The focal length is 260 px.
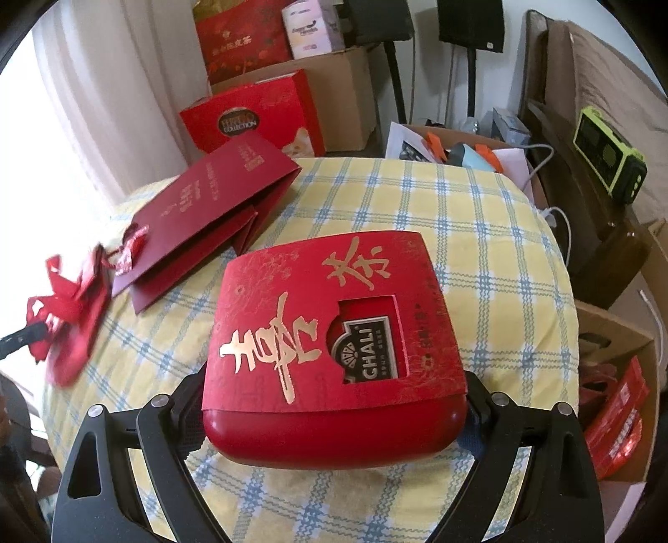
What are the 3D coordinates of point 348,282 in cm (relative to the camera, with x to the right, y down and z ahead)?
(0.6, 0.2, 7.9)

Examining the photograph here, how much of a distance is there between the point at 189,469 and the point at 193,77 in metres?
0.73

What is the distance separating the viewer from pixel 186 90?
1.440 feet

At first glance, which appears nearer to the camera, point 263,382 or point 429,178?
point 263,382

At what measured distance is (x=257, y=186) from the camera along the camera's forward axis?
6.24 inches

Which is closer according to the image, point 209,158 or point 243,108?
point 209,158

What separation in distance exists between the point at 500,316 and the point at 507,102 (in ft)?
2.96

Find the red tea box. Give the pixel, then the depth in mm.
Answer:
(334,334), 70 mm

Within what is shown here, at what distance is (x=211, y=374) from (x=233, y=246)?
129 mm

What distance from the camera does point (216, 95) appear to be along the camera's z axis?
0.43 m

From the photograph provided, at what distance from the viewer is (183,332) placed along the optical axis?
14.3 cm

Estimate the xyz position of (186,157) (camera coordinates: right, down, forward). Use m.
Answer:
(-0.329, -0.274, 0.484)

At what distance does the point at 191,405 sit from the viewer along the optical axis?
6.8cm

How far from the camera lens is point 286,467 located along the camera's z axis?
0.06m

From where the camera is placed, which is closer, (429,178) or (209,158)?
(429,178)

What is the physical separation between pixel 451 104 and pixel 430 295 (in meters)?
0.90

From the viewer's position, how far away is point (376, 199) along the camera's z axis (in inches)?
7.19

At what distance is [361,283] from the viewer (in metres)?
0.08
